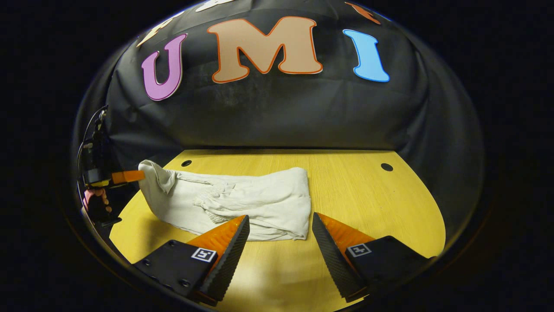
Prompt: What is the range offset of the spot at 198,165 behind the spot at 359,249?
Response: 43.4 centimetres

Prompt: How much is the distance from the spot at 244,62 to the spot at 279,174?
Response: 39.6 centimetres

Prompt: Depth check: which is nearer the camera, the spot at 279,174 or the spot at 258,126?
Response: the spot at 279,174

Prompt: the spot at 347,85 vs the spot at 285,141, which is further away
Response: the spot at 285,141

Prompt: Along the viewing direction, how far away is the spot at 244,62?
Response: 31.0 centimetres

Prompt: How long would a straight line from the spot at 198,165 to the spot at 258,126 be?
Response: 30.2 centimetres

